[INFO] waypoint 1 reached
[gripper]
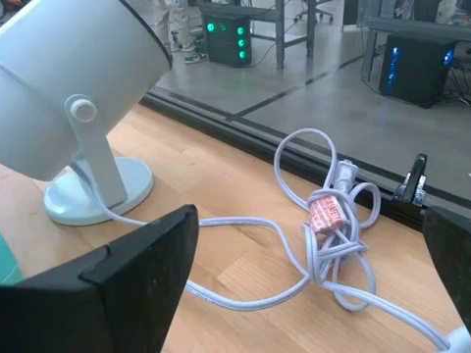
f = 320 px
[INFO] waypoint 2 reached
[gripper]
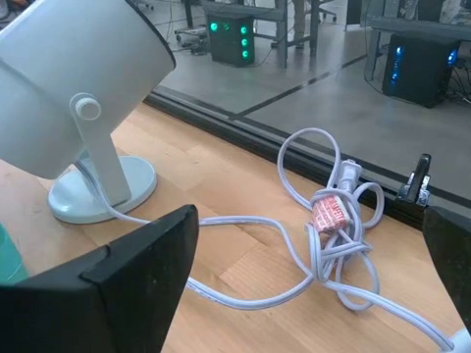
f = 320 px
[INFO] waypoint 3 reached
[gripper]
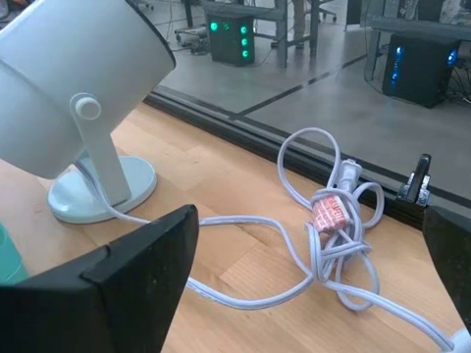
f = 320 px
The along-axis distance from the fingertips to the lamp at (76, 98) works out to 14.9 cm.
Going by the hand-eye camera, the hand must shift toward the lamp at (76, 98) up.
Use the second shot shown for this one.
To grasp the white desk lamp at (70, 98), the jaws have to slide left.
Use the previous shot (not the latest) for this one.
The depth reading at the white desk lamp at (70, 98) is 24.0 cm.
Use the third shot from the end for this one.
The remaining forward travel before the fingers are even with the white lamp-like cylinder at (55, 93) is 14.6 cm.
